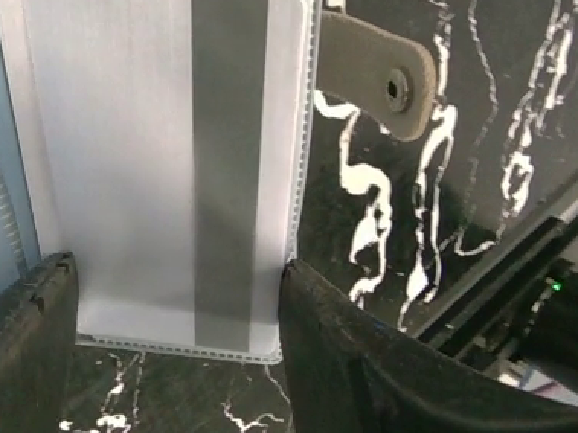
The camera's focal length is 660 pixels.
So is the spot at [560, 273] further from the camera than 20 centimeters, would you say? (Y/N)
Y.
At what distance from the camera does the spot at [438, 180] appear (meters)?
0.277 meters.
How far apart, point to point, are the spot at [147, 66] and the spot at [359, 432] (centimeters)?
7.0 centimeters.
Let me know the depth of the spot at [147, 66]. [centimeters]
11.4 centimeters.
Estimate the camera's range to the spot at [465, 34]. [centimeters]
24.4 centimeters.
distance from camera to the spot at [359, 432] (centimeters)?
7.9 centimeters.
